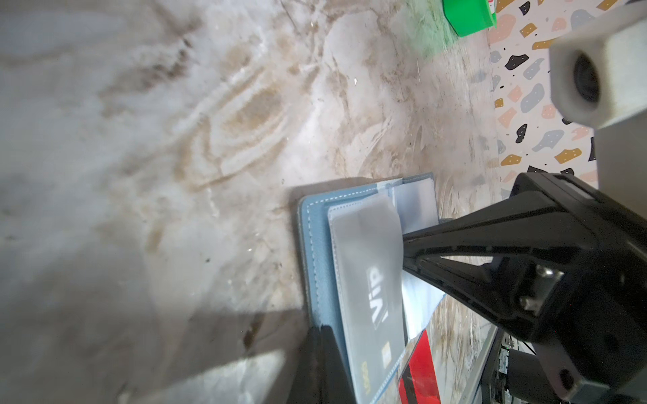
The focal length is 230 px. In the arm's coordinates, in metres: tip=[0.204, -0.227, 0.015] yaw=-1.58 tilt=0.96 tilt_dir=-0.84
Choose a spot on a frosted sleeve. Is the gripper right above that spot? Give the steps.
Frosted sleeve: at (364, 238)
Going straight down, the gripper lands at: (313, 335)
Offset right in the picture ≈ 0.025 m
Offset up in the picture ≈ 0.038 m
Picture right, in the arm's axes = (cos(yaw), sin(yaw)) = (cos(-1.58), sin(-1.58)) = (-0.009, -1.000)
Picture up, in the arm's axes = (-sin(yaw), cos(yaw)) = (1.000, -0.009)
Move = offset right × picture right + offset up × picture up = 0.025 × (-0.009, -1.000) + 0.038 × (1.000, -0.009) = (0.038, -0.025) m
New position = tip + move = (0.204, -0.227) + (0.038, -0.025) = (0.242, -0.252) m
Length of the move = √(0.038² + (-0.025)²) = 0.045 m
Lined up (within 0.02 m)? 0.045 ≥ 0.02, so no
